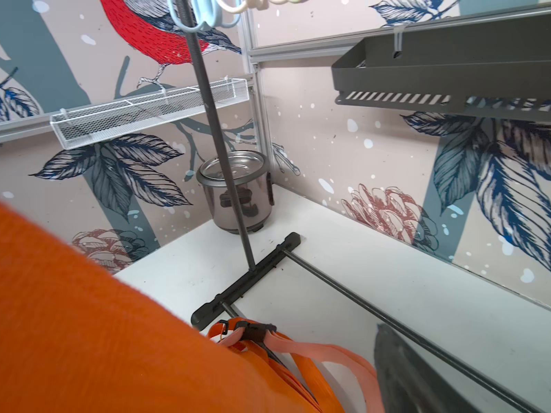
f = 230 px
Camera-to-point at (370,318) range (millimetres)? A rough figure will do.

440 millimeters

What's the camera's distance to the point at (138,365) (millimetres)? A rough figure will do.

72 millimeters

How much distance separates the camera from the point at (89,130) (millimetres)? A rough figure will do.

505 millimeters

